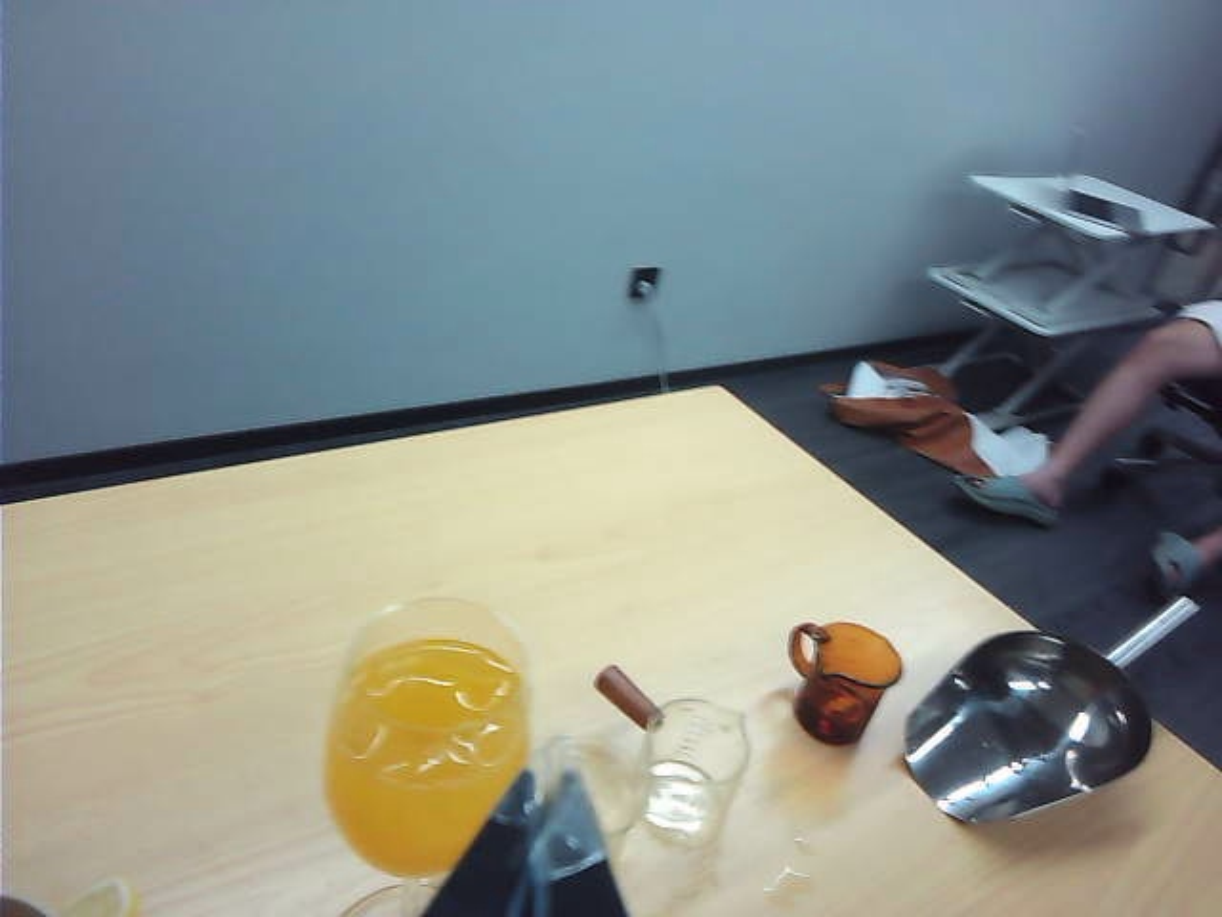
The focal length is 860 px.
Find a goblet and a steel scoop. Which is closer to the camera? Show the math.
Goblet: at (424, 755), depth ≈ 29.7 cm
Steel scoop: at (1022, 723), depth ≈ 60.2 cm
Depths: 29.7 < 60.2
Answer: goblet
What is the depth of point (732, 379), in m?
2.931
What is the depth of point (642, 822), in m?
0.502
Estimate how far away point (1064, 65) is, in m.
2.796
